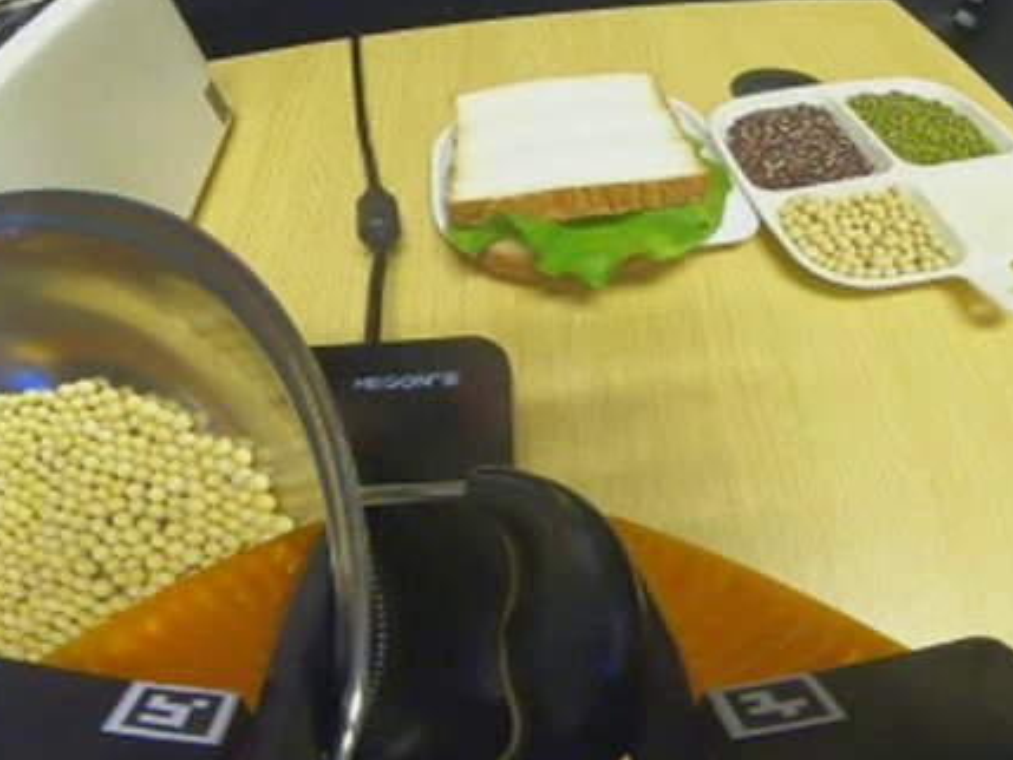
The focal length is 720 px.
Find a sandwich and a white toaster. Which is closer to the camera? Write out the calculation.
Sandwich: pixel (589, 190), depth ≈ 25.3 cm
White toaster: pixel (53, 95), depth ≈ 22.8 cm
Depths: 22.8 < 25.3
Answer: white toaster
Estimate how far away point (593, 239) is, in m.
0.26
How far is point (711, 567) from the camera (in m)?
0.11
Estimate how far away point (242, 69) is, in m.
0.44
